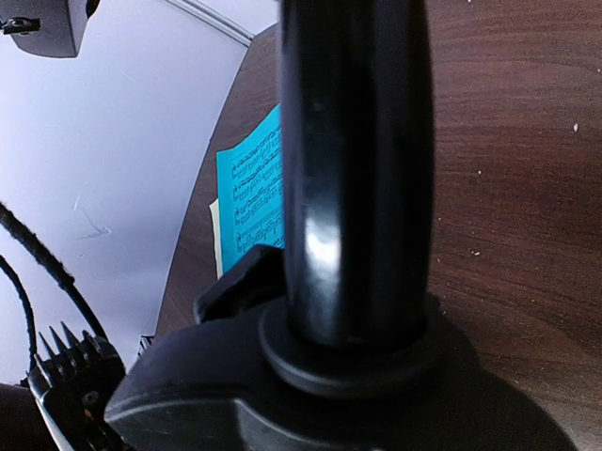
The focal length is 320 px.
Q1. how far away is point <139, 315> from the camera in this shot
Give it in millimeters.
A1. around 605 millimeters

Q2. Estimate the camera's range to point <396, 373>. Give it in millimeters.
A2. around 51 millimeters

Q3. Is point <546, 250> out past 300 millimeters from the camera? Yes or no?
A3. no

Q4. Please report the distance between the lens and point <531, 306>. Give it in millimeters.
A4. around 154 millimeters

